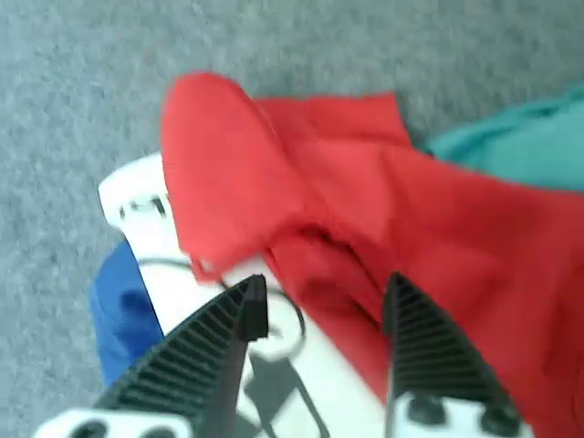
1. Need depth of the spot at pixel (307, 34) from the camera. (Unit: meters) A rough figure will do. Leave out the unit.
0.25
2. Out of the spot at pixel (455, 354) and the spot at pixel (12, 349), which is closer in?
spot at pixel (455, 354)
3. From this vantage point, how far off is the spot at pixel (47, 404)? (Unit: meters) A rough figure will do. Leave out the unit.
0.25
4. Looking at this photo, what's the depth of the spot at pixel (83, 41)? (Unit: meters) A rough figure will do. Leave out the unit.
0.26
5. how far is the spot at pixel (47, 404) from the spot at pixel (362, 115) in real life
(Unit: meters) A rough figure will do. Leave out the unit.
0.25
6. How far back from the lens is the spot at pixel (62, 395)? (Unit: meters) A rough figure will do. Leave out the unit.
0.25
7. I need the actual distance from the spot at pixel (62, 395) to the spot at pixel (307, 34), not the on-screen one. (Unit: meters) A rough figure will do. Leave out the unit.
0.26
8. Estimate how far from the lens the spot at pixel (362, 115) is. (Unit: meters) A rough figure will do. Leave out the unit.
0.23
